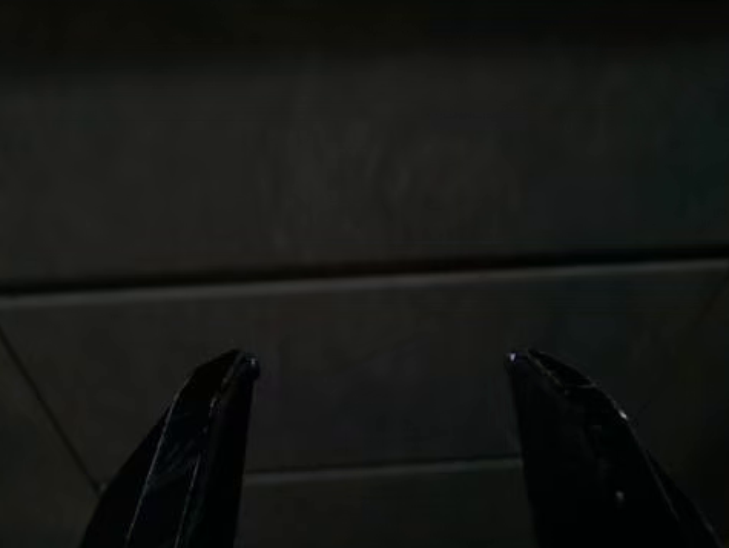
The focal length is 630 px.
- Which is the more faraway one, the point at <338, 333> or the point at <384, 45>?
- Comparing the point at <384, 45> and the point at <338, 333>, the more distant object is the point at <338, 333>.
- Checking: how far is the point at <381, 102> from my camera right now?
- From the viewpoint of this photo, the point at <381, 102> is 31.2cm away.
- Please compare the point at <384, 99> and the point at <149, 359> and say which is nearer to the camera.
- In this photo, of the point at <384, 99> and the point at <149, 359>, the one closer to the camera is the point at <384, 99>.
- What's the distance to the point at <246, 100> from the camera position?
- The camera sees the point at <246, 100> at a depth of 30.5cm.
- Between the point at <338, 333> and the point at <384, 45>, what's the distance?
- The distance of the point at <338, 333> from the point at <384, 45> is about 20.7cm.
